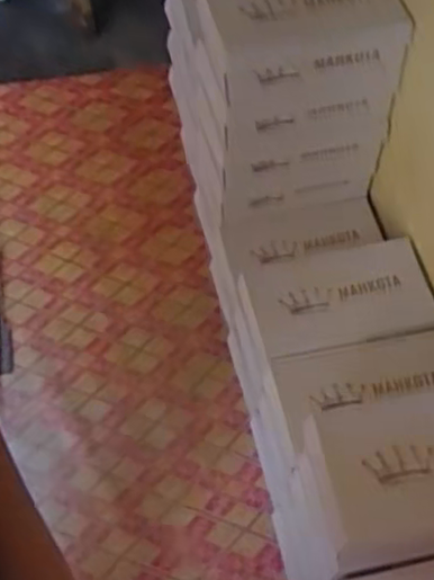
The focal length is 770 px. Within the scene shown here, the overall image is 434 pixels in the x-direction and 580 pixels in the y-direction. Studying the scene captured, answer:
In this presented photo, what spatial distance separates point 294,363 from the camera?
45.93 inches

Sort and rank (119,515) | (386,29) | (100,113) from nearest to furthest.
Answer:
(386,29), (119,515), (100,113)

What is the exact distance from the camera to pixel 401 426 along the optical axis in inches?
39.08

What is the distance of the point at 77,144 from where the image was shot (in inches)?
66.12

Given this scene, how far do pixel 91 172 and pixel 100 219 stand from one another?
5.78 inches

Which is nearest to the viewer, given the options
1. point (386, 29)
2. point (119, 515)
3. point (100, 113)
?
point (386, 29)

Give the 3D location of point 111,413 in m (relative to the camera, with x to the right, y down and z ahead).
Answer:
(-0.190, 0.225, 1.406)

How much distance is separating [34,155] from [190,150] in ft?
1.108

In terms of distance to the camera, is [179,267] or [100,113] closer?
[179,267]

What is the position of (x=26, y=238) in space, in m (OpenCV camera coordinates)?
(-0.383, -0.103, 1.587)

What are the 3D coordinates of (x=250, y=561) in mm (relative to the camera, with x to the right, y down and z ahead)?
(55, 451, 1268)

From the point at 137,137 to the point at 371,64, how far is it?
0.693 m

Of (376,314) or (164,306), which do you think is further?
(164,306)

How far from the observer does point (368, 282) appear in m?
1.215

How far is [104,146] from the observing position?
1.697m

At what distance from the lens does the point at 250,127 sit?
3.991 ft

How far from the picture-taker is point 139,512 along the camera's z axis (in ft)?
4.328

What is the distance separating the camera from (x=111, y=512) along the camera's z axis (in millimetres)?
1315

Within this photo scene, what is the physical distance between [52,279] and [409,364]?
2.402 feet

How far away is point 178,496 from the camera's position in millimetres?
1333

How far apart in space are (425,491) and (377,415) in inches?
6.01

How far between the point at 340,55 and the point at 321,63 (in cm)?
3.0

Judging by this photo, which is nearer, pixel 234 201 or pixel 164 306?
pixel 234 201
